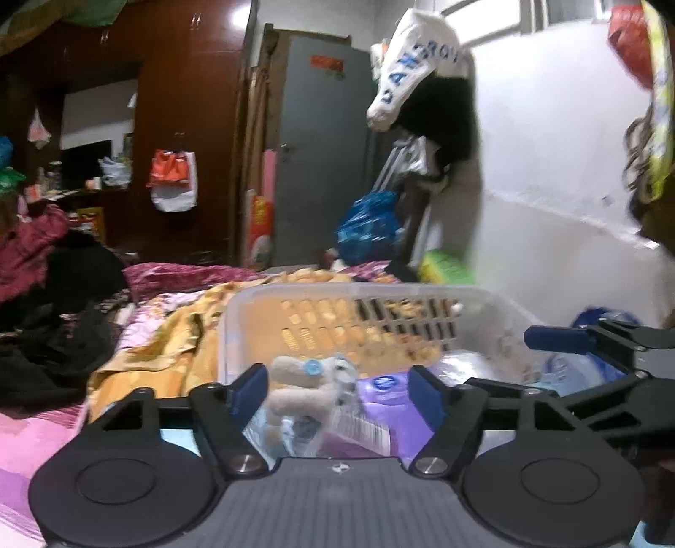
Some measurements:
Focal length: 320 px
Question: How far apart are the surface at (349, 98) and the surface at (295, 158) in real space, point to point?
Answer: I'd say 27.5 inches.

Question: From the camera, how far is the surface at (490, 248)?
Answer: The camera is 42.7 inches from the surface at (490, 248).

Question: What distance separates the translucent white plastic basket located at (359, 291) from the camera?
Answer: Roughly 11.2 inches from the viewpoint.

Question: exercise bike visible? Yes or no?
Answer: No

Question: Does the photo show a white wall? Yes or no?
Answer: Yes

Question: At which pixel can you see a small grey plush toy, and how far away, in inches?
Answer: (312, 380), 7.2 inches

